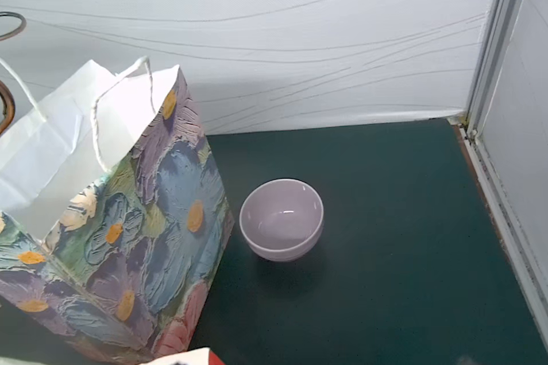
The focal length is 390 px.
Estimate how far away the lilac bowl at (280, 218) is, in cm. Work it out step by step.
True size ≈ 12.2 cm
Edge pixels: (281, 178), (281, 261)
Size in pixels = 261 - 178 = 83 px
Distance = focal length × true size / size in pixels = 390 × 12.2 / 83 = 57.3 cm
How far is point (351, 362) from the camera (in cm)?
45.6
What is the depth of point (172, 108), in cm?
39.7
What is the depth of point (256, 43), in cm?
64.7
